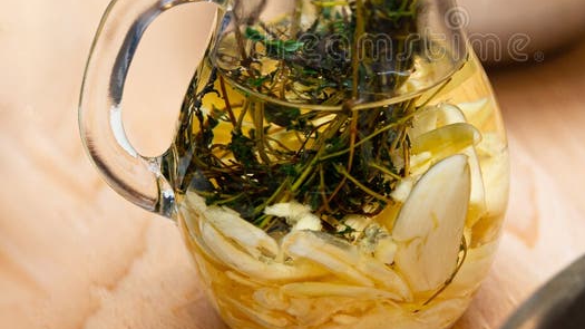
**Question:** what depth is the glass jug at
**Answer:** 39.5 cm

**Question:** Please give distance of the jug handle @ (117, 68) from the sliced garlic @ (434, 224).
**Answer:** 7.4 cm

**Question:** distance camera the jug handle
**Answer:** 41.8 cm

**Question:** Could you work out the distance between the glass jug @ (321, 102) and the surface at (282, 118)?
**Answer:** 0.8 cm

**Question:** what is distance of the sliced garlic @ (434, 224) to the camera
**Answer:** 39.8 cm

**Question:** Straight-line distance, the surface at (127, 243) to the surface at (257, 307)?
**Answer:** 7.9 cm

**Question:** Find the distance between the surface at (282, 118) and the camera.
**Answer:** 39.6 cm

